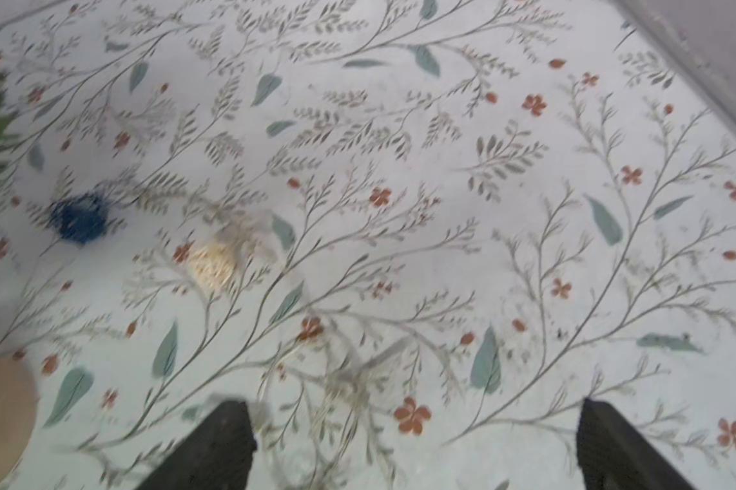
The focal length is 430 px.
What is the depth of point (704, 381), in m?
0.234
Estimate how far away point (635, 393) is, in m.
0.234
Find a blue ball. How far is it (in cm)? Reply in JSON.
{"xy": [78, 213], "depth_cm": 29.9}
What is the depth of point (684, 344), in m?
0.242
